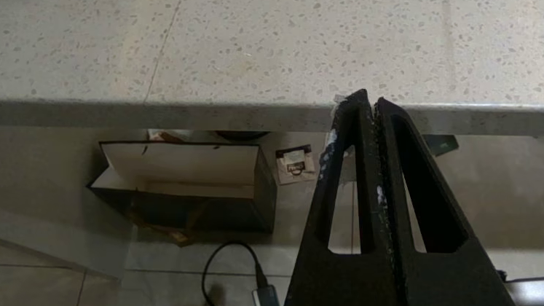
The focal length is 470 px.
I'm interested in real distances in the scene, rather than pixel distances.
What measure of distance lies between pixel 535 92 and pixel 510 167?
880 mm

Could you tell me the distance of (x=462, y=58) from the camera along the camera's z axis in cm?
28.7

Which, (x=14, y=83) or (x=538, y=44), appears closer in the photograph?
(x=538, y=44)

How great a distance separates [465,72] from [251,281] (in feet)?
2.989

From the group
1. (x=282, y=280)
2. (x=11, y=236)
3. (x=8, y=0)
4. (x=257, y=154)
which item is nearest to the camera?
(x=8, y=0)

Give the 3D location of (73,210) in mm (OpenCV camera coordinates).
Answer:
(-388, 114, 995)

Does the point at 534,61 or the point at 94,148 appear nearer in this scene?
the point at 534,61

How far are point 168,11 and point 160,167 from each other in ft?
2.320

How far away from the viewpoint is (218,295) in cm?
111.0

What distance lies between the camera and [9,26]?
1.177 feet

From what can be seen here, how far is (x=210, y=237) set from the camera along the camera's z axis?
1168 mm

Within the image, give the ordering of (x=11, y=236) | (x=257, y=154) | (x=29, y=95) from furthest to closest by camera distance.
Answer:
1. (x=257, y=154)
2. (x=11, y=236)
3. (x=29, y=95)

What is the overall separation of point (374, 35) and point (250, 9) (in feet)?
0.290

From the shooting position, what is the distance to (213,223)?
1.100 m

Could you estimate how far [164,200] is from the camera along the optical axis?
40.48 inches

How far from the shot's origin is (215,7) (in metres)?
0.333

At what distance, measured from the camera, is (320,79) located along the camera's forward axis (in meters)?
0.297

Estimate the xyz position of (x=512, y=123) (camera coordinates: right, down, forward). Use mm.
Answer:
(153, -18, 282)

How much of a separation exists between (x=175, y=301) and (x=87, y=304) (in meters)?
0.206

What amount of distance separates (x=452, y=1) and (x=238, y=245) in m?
0.927

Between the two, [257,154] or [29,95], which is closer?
[29,95]

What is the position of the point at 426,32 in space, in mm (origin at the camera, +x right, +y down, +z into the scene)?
(102, -79, 298)

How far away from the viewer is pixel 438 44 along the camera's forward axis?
0.961 feet
